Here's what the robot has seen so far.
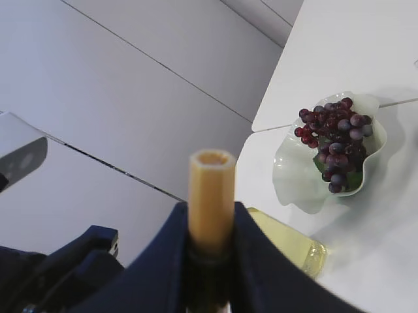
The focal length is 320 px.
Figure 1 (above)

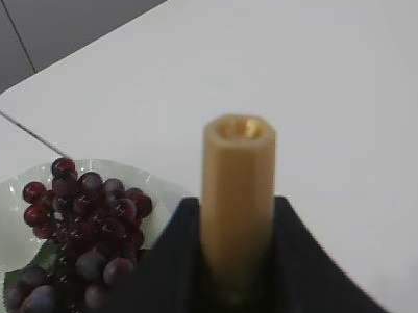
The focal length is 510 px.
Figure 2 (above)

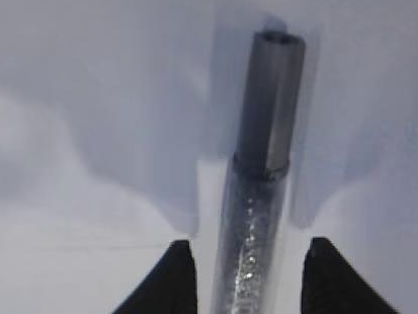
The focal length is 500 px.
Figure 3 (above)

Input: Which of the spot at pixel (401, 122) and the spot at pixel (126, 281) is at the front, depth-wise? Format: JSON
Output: {"value": "spot at pixel (401, 122)"}
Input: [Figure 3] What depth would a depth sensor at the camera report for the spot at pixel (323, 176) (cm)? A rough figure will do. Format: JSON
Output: {"value_cm": 13}
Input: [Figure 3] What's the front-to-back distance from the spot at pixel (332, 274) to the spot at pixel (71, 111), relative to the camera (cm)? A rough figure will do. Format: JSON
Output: {"value_cm": 3}
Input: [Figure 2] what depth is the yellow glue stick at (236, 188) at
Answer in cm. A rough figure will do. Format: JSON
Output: {"value_cm": 9}
